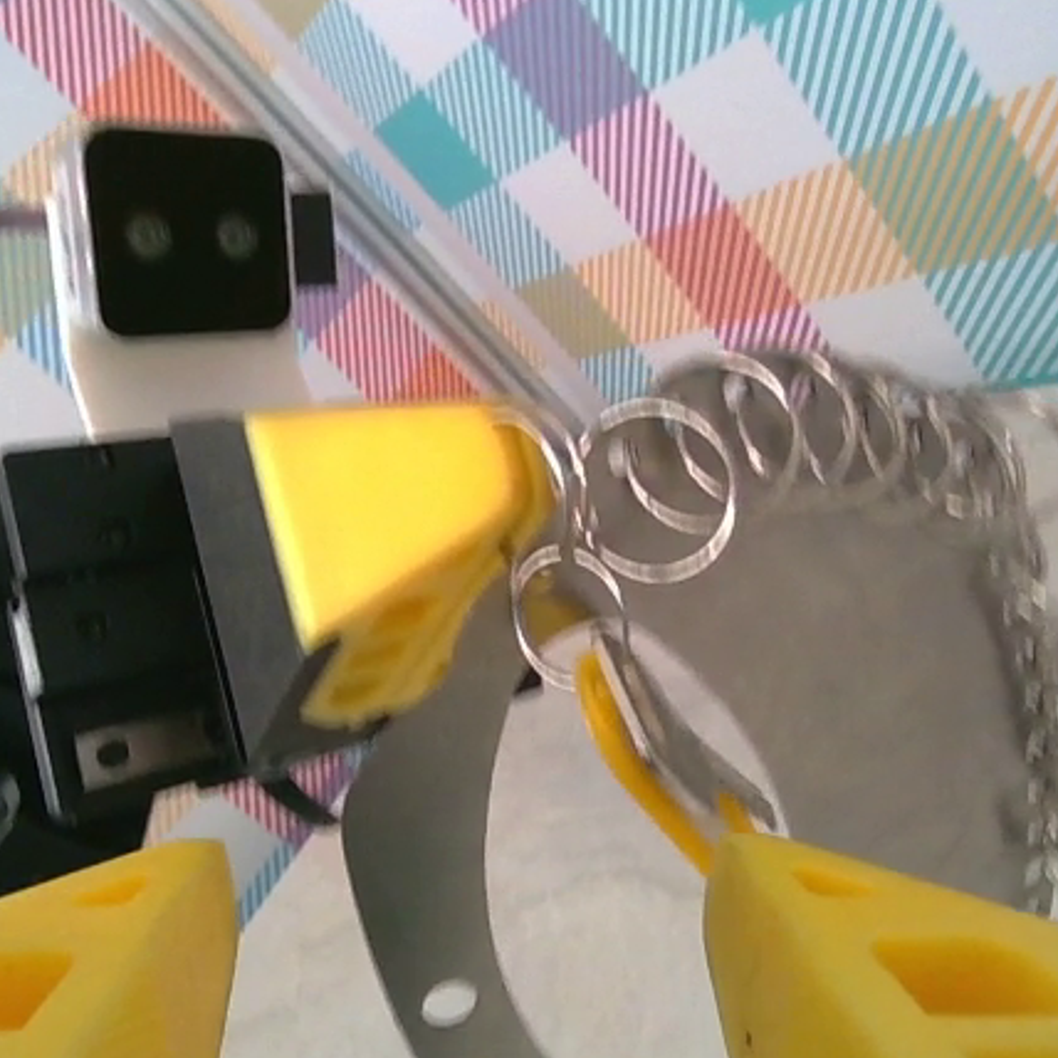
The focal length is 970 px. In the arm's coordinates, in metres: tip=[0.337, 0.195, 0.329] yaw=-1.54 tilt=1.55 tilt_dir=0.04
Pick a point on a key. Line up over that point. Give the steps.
Key: pixel (643, 760)
Spot straight below the gripper: below the picture
Error right in the picture ≈ 0.013 m
Error up in the picture ≈ 0.026 m
Picture right, in the arm's axes = (cos(yaw), sin(yaw)) = (cos(-1.54), sin(-1.54)) = (0.031, -1.000)
Picture up, in the arm's axes = (-sin(yaw), cos(yaw)) = (1.000, 0.031)
Move = error right × picture right + error up × picture up = 0.013 × (0.031, -1.000) + 0.026 × (1.000, 0.031) = (0.026, -0.012) m
Goal = tip + move = (0.337, 0.195) + (0.026, -0.012) = (0.363, 0.183) m
Length of the move = √(0.026² + (-0.012)²) = 0.029 m
Lined up before the move (within 0.02 m)? 0.029 ≥ 0.02, so no
